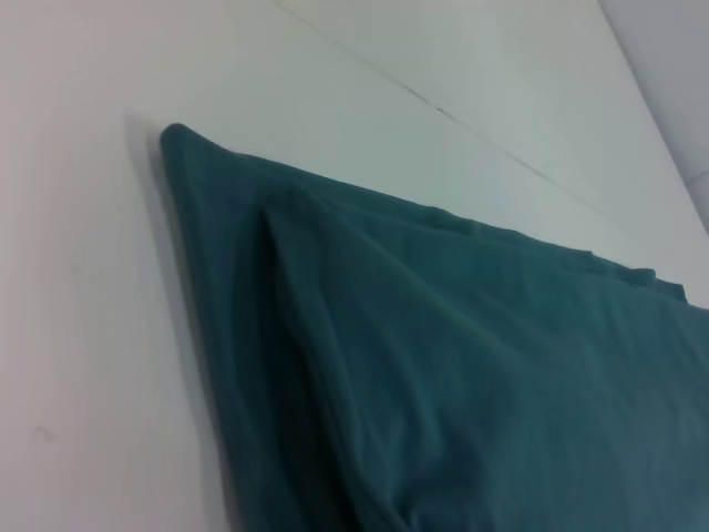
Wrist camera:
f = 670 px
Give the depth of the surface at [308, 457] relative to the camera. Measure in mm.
214 mm.

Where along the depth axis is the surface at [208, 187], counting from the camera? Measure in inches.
9.2 in.

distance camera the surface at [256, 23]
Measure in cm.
31.8 cm.

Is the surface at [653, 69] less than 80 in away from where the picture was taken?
Yes.

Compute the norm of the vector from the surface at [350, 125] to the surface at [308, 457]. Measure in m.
0.181 m.

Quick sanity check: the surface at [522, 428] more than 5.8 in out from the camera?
Yes.

